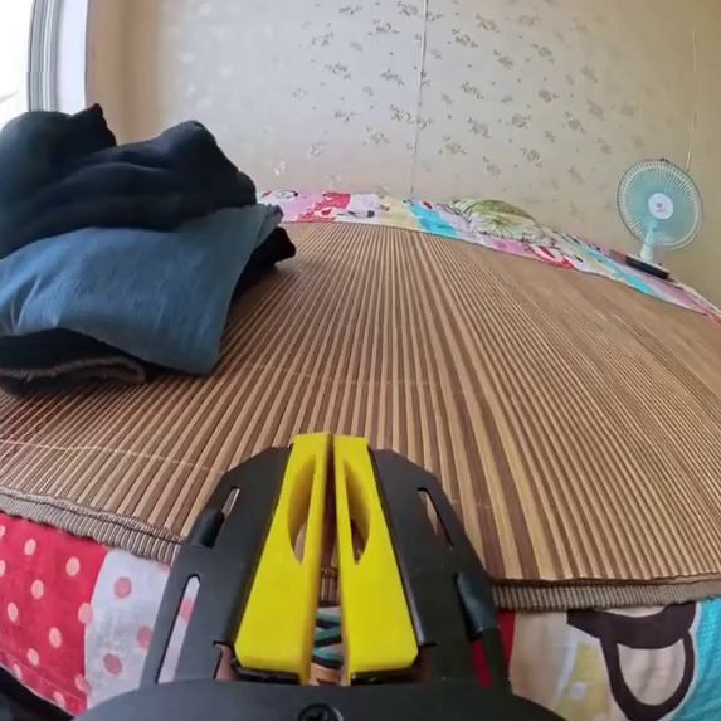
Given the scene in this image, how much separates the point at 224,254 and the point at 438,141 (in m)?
1.62

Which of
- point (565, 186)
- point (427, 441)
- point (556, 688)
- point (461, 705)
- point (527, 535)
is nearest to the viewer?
point (461, 705)

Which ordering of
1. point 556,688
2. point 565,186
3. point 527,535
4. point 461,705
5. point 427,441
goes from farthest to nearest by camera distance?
point 565,186
point 427,441
point 527,535
point 556,688
point 461,705

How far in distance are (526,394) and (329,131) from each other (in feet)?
5.72

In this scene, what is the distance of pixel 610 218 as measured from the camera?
1.55 meters

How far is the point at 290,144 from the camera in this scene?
160.9 cm

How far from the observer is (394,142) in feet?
5.14

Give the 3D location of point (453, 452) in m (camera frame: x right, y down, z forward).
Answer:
(0.057, 0.054, 0.207)

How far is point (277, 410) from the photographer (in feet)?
0.75

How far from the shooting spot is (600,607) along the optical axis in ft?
0.40

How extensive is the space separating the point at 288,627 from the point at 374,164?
1.87 meters

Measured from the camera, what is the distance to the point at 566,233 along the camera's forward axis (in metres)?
1.64

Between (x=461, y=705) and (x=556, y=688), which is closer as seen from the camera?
(x=461, y=705)

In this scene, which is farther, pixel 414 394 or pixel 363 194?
pixel 363 194

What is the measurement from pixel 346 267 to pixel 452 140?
140.6 cm

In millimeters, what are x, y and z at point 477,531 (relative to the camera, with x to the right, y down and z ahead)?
(60, 81, 156)

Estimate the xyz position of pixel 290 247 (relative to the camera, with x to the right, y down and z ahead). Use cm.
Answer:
(-10.5, -17.7, 53.6)

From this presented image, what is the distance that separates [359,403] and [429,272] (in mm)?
398

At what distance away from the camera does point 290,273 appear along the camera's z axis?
1.673ft

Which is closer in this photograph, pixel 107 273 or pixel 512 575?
pixel 512 575

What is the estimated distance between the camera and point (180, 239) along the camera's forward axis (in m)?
0.29

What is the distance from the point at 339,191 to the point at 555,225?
1.08 metres

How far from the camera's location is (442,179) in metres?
1.62
